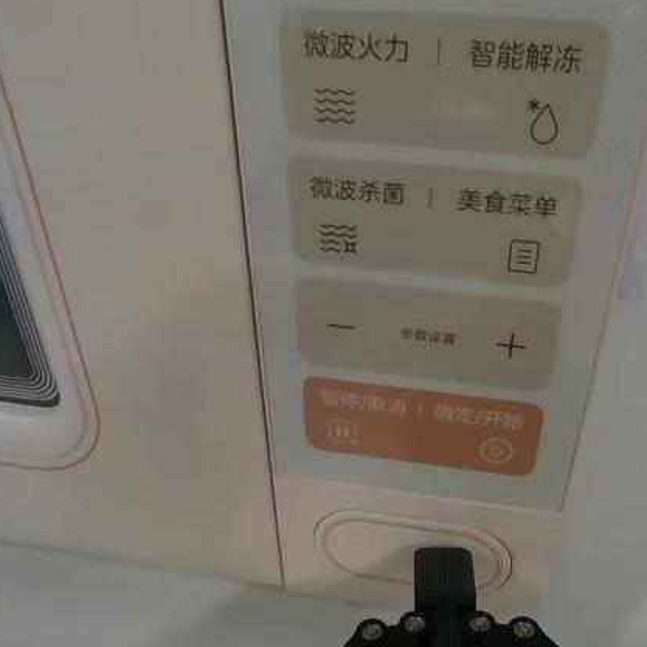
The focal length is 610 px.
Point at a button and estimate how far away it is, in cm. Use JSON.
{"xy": [477, 340], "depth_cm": 13.7}
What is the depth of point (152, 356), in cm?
15.5
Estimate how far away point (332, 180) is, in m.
0.123
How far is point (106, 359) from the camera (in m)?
0.158
